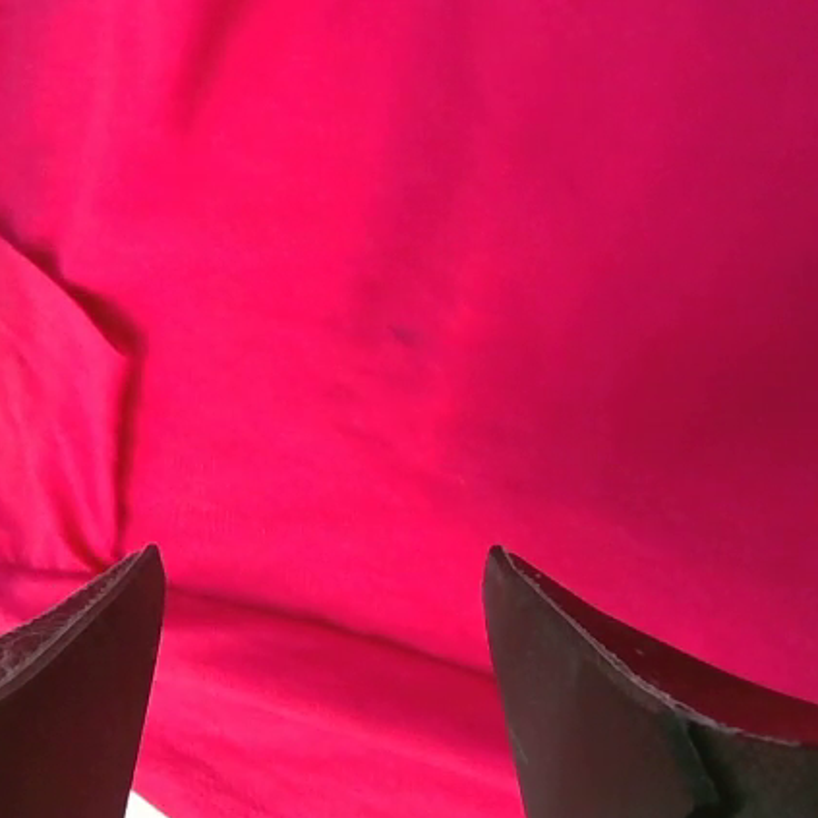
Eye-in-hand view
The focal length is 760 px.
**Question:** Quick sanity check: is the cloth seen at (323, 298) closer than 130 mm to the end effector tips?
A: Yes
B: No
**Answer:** A: Yes

